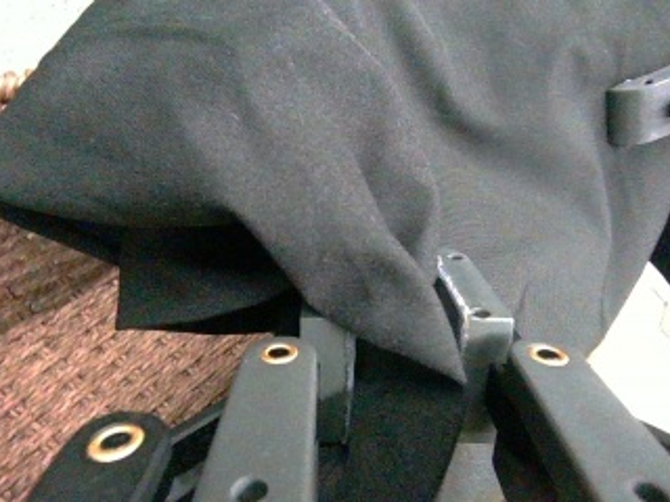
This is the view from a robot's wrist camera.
At what distance from the camera does the spot at pixel (589, 120) appear?
A: 0.162m
B: 1.030m
C: 0.300m
D: 0.556m
=> A
At what distance from the camera does the fabric at (373, 157) appear?
A: 0.181m
B: 0.087m
C: 0.042m
=> B
At what distance from the camera does the spot at pixel (375, 212) appear?
A: 0.083m
B: 0.193m
C: 0.126m
D: 0.294m
=> A
At what distance from the camera does the spot at pixel (176, 107) appear?
A: 0.078m
B: 0.043m
C: 0.024m
=> A
At what distance from the camera does the spot at pixel (405, 421) appear?
A: 0.040m
B: 0.011m
C: 0.021m
D: 0.078m
=> D
At what distance from the camera does the spot at pixel (281, 180) appear?
A: 0.151m
B: 0.079m
C: 0.022m
D: 0.041m
=> B
